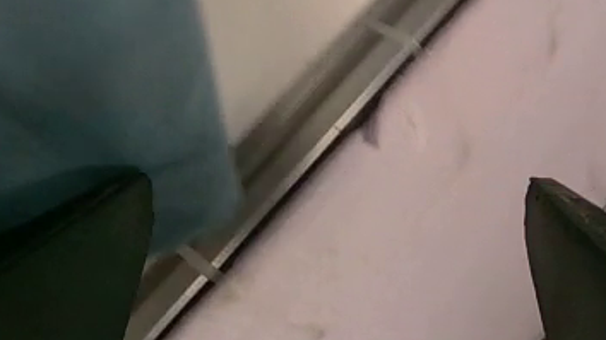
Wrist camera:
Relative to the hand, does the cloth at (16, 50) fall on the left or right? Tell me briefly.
To center on the cloth at (16, 50), the arm must translate left.
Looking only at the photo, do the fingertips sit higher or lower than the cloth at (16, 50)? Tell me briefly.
In the photo, the fingertips appear lower than the cloth at (16, 50).
